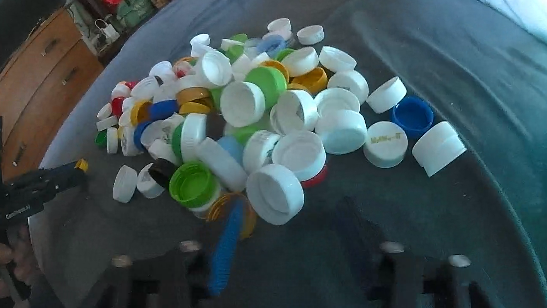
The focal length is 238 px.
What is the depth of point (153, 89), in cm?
20.6
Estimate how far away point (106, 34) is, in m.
0.897
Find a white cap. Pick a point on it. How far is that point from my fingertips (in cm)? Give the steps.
Where the fingertips would meet: pixel (289, 205), depth ≈ 12.9 cm
White cap: pixel (275, 193), depth ≈ 12.0 cm
Ahead = object depth - fingertip depth = 12.0 - 12.9 = -0.9 cm
Right of the fingertips ≈ -0.7 cm
Down from the fingertips ≈ -0.9 cm
Straight-line distance = sqrt(ahead^2 + right^2 + down^2) = sqrt((-0.9)^2 + (-0.7)^2 + (-0.9)^2) = 1.5 cm
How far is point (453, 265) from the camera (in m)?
0.060
